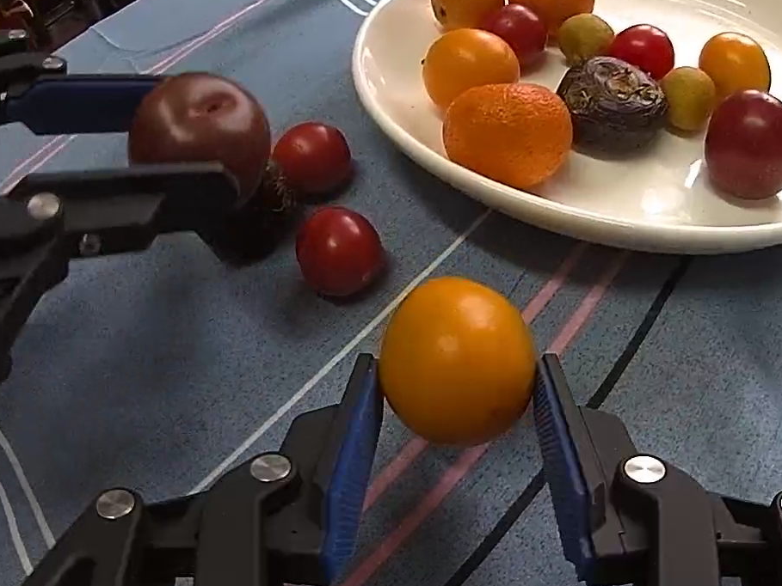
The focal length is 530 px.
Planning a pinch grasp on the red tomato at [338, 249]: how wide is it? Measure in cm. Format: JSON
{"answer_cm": 2.8}
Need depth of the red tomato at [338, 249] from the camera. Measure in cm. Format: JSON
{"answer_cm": 16.6}
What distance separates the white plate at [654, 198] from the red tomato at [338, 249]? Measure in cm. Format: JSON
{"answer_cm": 11.3}
